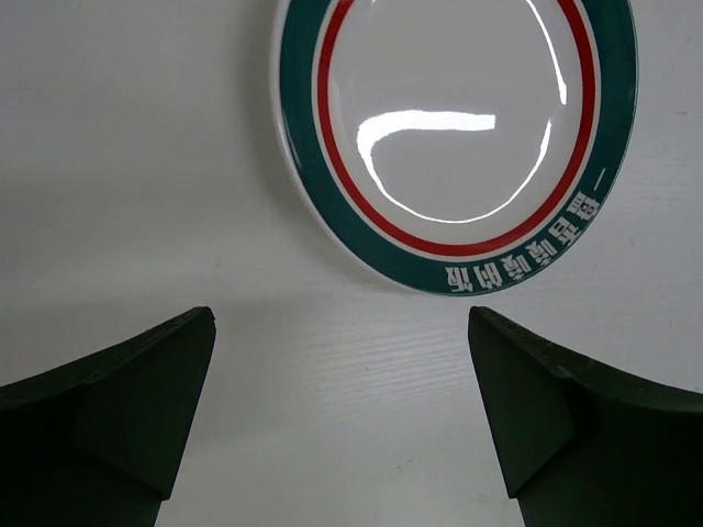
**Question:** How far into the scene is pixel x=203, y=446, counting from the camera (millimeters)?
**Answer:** ~219 millimeters.

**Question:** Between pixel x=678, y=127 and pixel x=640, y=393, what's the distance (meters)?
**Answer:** ~0.284 meters.

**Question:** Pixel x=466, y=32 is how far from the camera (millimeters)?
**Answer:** ~213 millimeters.

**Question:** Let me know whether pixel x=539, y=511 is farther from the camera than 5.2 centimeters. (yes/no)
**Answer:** Yes.

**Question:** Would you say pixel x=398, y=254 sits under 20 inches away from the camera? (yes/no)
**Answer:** Yes.

